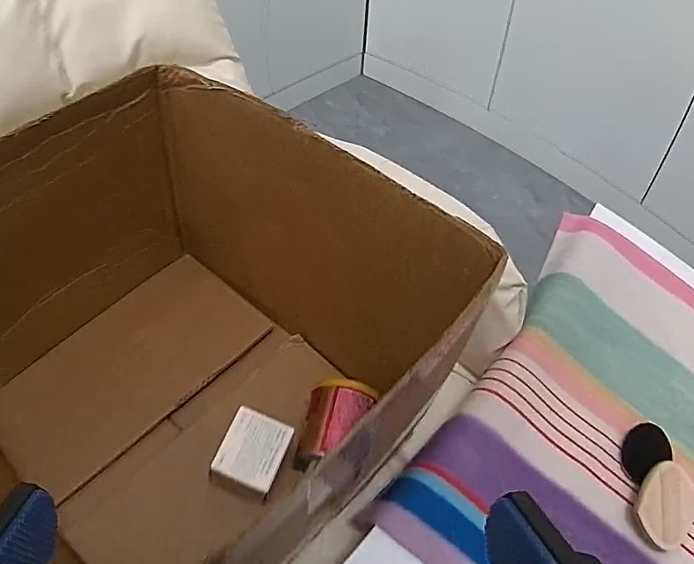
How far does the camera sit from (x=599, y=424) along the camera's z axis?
1.343ft

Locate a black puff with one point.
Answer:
(647, 449)

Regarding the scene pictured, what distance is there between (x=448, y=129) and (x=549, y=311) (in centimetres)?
107.0

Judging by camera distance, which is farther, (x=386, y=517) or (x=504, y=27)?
(x=504, y=27)

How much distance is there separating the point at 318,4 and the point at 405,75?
1.121 ft

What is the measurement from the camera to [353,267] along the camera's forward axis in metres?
0.365

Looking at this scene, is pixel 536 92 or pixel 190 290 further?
pixel 536 92

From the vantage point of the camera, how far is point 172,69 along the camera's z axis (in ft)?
1.211

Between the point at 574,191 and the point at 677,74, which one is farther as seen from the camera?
the point at 574,191

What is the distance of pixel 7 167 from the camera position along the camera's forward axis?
1.050ft

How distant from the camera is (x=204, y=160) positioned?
41.2 centimetres

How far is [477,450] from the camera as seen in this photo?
0.382 m

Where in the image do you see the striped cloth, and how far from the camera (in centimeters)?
(660,357), 45.8 centimeters

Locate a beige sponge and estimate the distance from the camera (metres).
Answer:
(668, 506), 0.345 metres

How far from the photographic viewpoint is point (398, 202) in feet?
1.001

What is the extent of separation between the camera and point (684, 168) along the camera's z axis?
41.99 inches

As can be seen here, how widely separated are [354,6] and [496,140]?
0.533 meters

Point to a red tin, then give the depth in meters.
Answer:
(335,414), 0.379 meters

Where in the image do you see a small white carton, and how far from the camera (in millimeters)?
(253, 449), 354 millimeters

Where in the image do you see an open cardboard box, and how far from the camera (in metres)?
(54, 208), 0.376 metres

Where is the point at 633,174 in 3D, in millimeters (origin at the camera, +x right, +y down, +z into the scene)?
(703, -276, 1177)

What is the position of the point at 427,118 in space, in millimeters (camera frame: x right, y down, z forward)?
(232, -455, 1459)

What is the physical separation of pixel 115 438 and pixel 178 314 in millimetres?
133
